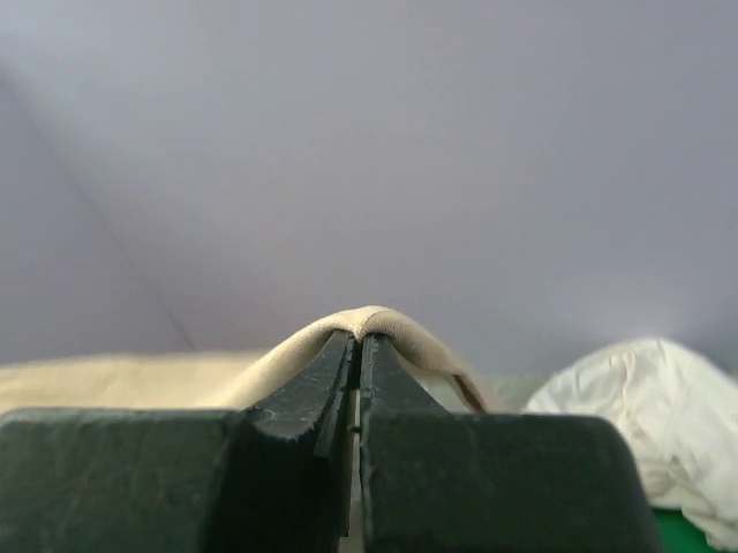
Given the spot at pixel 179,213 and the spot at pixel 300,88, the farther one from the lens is the spot at pixel 179,213.
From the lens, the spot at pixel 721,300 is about 643 mm away.
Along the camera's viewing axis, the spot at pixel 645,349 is 696 mm out.
